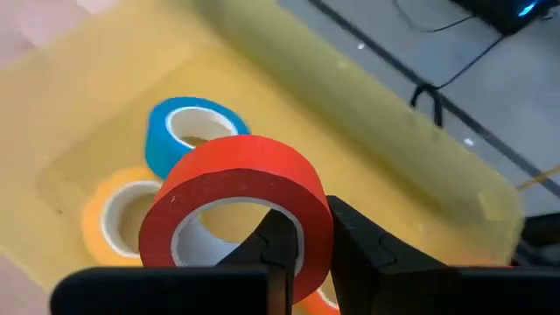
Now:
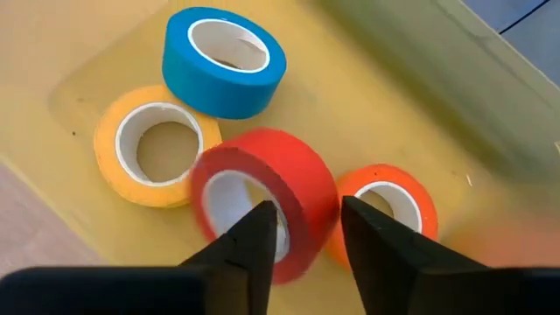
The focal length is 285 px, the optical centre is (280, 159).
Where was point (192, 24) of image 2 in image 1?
[171, 113]
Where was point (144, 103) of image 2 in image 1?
[128, 183]
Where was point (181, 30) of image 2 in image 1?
[162, 117]
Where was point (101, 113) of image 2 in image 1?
[86, 190]
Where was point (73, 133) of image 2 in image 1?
[60, 211]
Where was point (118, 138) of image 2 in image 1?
[104, 216]
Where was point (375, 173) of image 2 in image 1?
hidden
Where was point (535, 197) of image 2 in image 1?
[473, 239]
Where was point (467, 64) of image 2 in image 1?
[402, 132]
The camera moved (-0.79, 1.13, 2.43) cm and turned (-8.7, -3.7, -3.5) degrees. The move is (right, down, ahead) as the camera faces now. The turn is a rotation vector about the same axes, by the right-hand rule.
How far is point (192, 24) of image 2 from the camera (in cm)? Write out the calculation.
In image 1: (171, 113)
Lens distortion: small
Corrected for the turn = (171, 113) rotated by (8.7, 3.7, 3.5) degrees = (192, 62)
Disparity in y = 62 - 24 = 38 px
Pixels from centre = 62 - 159 = -97 px
Depth = (focal length * move down - pixels from centre * move ahead) / disparity = (285 * 1.13 - (-97) * 2.43) / 38 = (322.05 - (-235.71)) / 38 = 557.76 / 38 = 14.7 cm
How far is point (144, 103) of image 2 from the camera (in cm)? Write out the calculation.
In image 1: (128, 183)
Lens distortion: small
Corrected for the turn = (128, 183) rotated by (8.7, 3.7, 3.5) degrees = (151, 131)
Disparity in y = 131 - 103 = 28 px
Pixels from centre = 131 - 159 = -28 px
Depth = (focal length * move down - pixels from centre * move ahead) / disparity = (285 * 1.13 - (-28) * 2.43) / 28 = (322.05 - (-68.04)) / 28 = 390.09 / 28 = 13.9 cm
